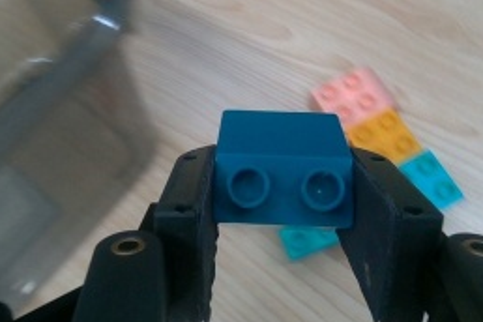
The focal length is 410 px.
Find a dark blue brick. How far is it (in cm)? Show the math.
Position in the image: (281, 184)
Edge pixels: (216, 166), (351, 170)
Span in pixels = √((351 - 216)² + (170 - 166)²) = 135 px
Real span ≈ 3.2 cm
Depth = focal length × real span / span in pixels = 410 × 3.2 / 135 = 9.7 cm
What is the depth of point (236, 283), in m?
0.224
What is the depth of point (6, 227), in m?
0.244
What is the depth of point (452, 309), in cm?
6.7
